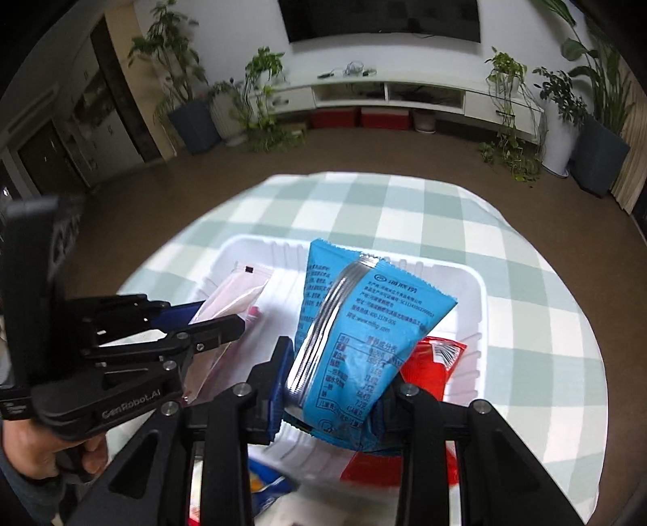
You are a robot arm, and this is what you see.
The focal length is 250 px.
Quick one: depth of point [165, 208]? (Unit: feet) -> ~4.5 ft
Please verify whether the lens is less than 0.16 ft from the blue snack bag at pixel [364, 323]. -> no
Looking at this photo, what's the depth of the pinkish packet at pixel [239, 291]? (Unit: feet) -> ~0.5 ft
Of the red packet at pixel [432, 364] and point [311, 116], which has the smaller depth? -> the red packet at pixel [432, 364]
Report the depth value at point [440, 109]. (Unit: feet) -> ~3.6 ft
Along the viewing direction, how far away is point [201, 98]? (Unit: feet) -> ~4.5 ft
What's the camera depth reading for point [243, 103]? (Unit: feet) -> ~4.6 ft
